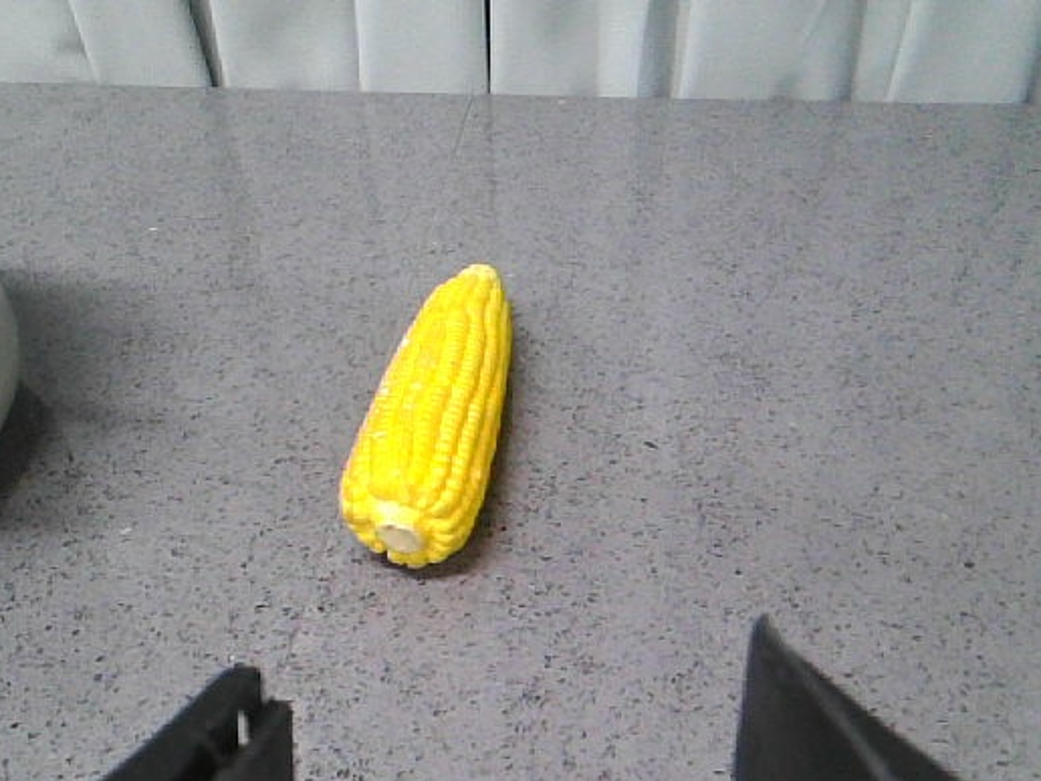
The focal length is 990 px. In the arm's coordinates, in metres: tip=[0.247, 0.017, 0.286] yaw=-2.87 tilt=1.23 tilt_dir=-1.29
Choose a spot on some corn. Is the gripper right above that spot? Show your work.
Corn: at (430, 414)
Going straight down, the gripper lands: below the image
Offset right in the image ≈ -0.031 m
Offset up in the image ≈ 0.224 m
Image right, in the arm's axes = (cos(yaw), sin(yaw)) = (cos(-2.87), sin(-2.87)) = (-0.963, -0.268)
Image up, in the arm's axes = (-sin(yaw), cos(yaw)) = (0.268, -0.963)
Move = offset right × image right + offset up × image up = -0.031 × (-0.963, -0.268) + 0.224 × (0.268, -0.963) = (0.090, -0.207) m
New position = tip + move = (0.247, 0.017) + (0.090, -0.207) = (0.337, -0.190) m
Length of the move = √(0.090² + (-0.207)²) = 0.226 m
Lined up (within 0.02 m)? 0.226 ≥ 0.02, so no
